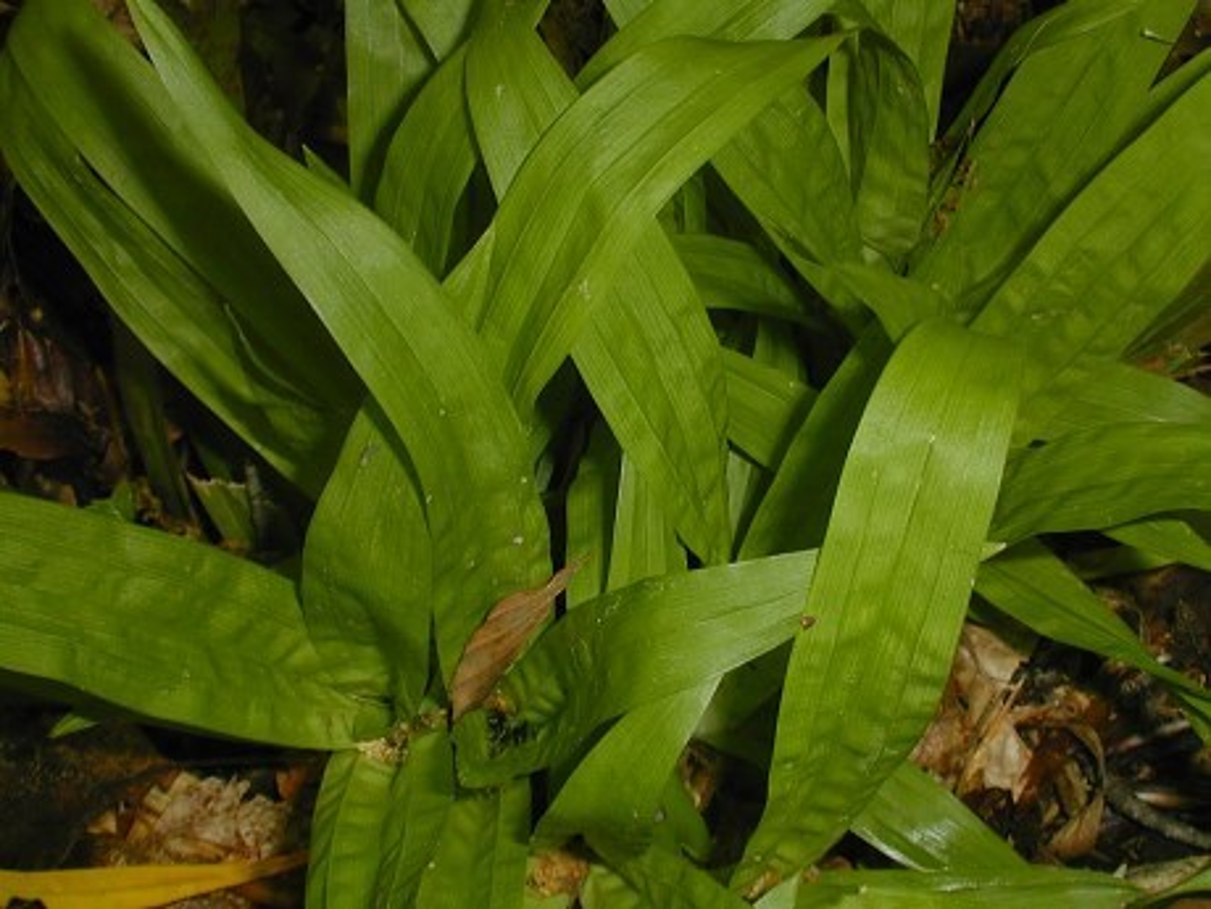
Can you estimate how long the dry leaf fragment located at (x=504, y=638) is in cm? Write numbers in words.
Four centimetres
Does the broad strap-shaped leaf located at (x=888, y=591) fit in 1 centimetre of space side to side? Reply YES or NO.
NO
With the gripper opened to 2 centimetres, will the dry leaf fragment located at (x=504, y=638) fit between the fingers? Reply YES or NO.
YES
